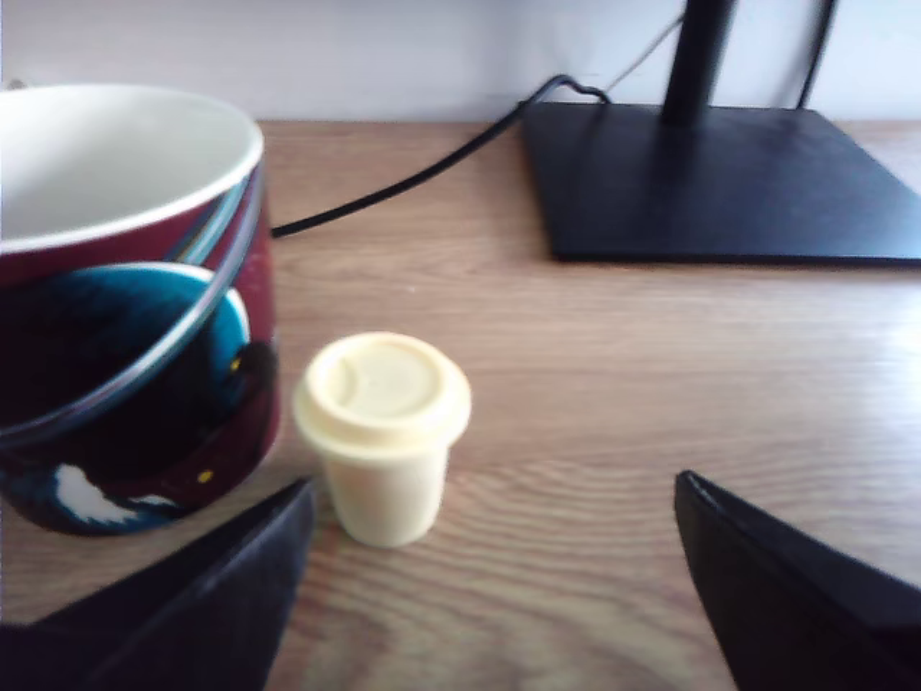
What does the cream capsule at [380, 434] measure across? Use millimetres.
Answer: Something like 35 mm.
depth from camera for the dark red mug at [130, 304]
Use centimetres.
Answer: Approximately 11.6 cm.
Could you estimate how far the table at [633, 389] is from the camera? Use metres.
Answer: It's about 0.205 m away.
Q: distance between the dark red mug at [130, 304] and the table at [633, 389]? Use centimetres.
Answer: Around 14.5 cm, point to point.
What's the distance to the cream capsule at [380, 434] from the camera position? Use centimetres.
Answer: It's 12.6 cm away.
